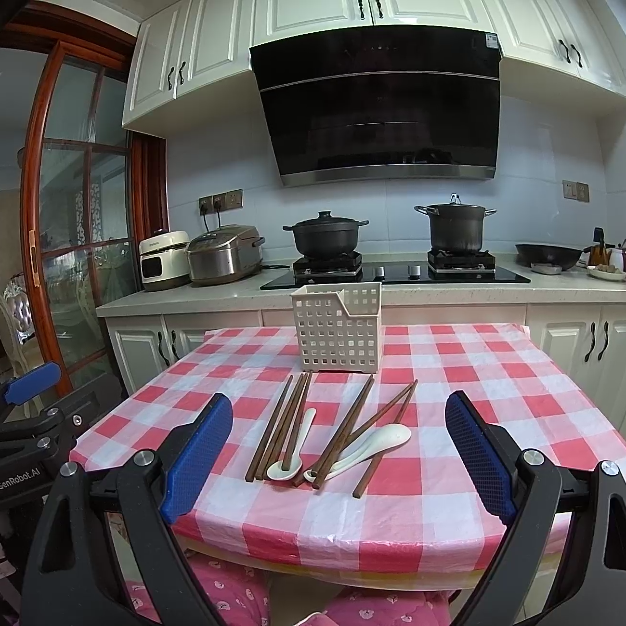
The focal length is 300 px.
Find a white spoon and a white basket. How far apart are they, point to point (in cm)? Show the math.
White spoon: at (274, 472), depth ≈ 29.1 cm
White basket: at (336, 318), depth ≈ 49.7 cm
Offset in the image plane ≈ 18.2 cm
Depth offset = 49.7 − 29.1 = 20.6 cm
Total distance = √(offset in the image plane² + depth offset²) = √(18.2² + 20.6²) = 27.5 cm
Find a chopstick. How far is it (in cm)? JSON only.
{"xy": [274, 416], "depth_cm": 40.8}
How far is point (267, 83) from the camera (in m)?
0.830
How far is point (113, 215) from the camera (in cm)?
117.6
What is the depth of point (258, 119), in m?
1.172
